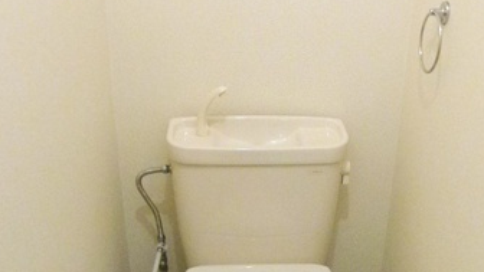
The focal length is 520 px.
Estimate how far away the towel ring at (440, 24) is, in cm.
114.0
